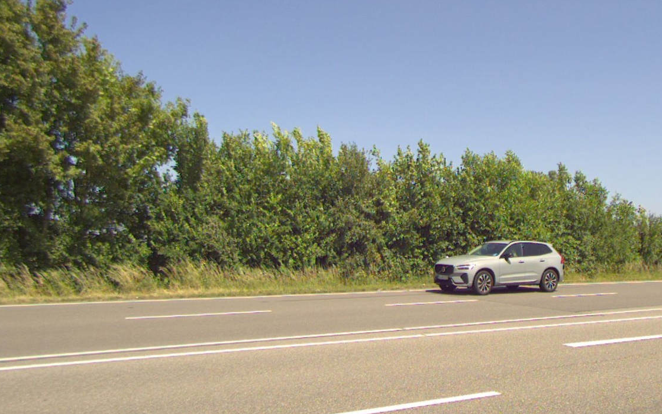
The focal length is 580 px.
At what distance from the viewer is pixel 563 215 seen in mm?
27861

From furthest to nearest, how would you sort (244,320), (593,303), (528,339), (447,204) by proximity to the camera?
(447,204), (593,303), (244,320), (528,339)

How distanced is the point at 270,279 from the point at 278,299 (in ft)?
15.8

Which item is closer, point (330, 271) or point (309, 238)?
point (330, 271)

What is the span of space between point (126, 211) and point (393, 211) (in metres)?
10.3

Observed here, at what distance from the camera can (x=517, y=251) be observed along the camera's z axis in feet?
59.2

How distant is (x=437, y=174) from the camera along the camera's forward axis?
26.3 m

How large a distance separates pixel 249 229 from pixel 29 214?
23.0 feet

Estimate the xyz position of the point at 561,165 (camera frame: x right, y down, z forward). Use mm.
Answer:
(13139, -2269, 32404)

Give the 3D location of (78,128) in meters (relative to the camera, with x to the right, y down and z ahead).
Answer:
(-7.84, -2.34, 19.17)

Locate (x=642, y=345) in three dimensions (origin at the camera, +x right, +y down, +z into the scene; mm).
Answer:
(4616, 1970, 8191)

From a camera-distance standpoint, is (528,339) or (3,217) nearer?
(528,339)

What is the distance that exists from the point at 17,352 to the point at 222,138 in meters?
16.3

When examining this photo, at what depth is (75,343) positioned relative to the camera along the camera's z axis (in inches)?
333

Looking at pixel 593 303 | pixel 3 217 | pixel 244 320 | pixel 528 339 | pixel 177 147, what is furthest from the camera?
pixel 177 147

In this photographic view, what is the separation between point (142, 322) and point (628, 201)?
93.4 ft

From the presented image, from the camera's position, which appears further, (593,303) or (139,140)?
(139,140)

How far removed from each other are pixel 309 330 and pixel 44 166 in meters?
11.5

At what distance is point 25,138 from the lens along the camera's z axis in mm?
16576

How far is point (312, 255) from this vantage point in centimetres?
2264

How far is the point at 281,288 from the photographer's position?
17.6 metres

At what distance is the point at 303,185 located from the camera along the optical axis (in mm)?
22912

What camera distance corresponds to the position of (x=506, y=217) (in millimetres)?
26082
